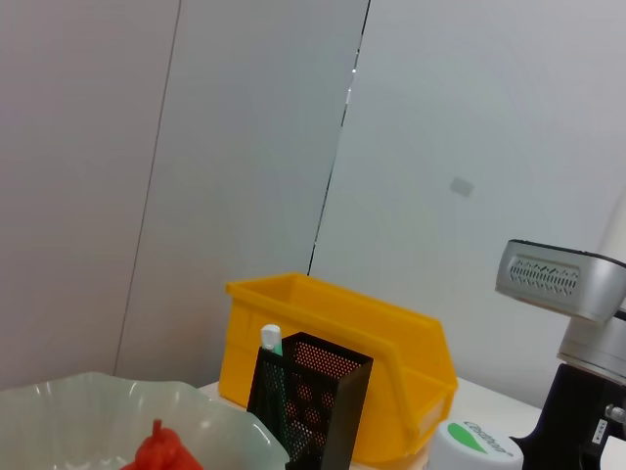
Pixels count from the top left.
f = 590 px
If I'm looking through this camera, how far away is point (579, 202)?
78.9 centimeters
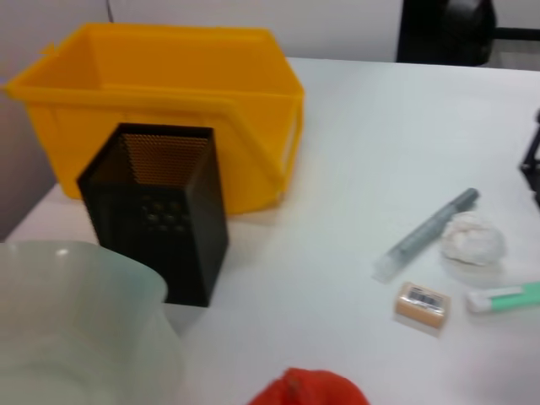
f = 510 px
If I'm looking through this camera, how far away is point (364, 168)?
49.9 centimeters
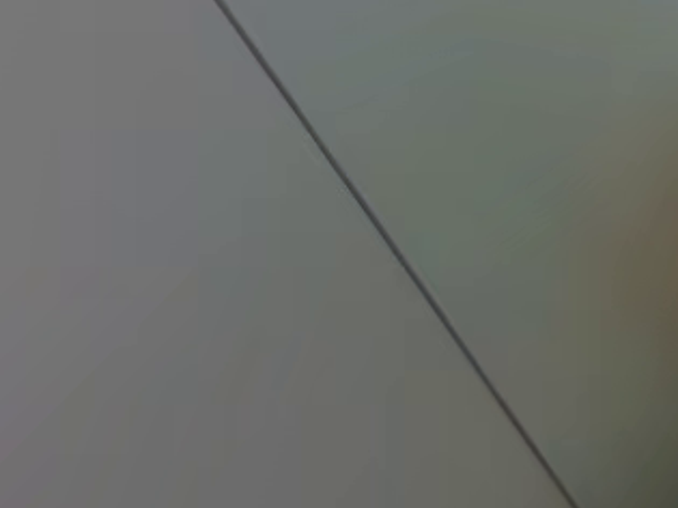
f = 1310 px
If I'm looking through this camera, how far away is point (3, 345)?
30.4 centimeters
